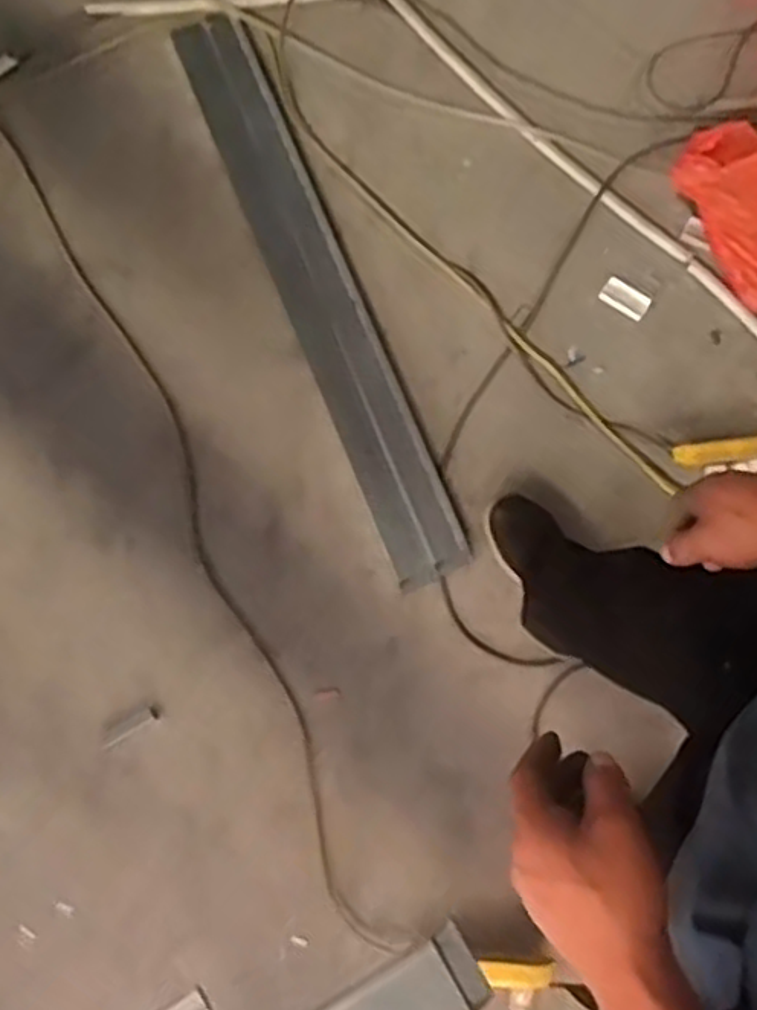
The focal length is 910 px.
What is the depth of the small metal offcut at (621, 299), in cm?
147.5
